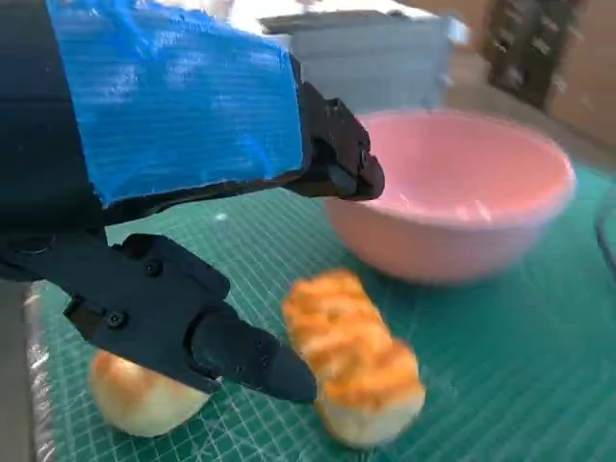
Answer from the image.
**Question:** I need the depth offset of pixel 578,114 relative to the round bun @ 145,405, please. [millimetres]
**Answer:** 2062 mm

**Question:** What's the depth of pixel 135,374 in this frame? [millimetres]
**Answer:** 203 mm

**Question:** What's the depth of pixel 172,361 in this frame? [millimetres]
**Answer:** 85 mm

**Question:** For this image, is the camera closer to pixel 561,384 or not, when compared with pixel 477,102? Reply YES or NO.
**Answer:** YES

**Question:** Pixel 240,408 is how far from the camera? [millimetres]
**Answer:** 234 mm

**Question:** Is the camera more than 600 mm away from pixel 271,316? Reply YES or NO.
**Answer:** NO

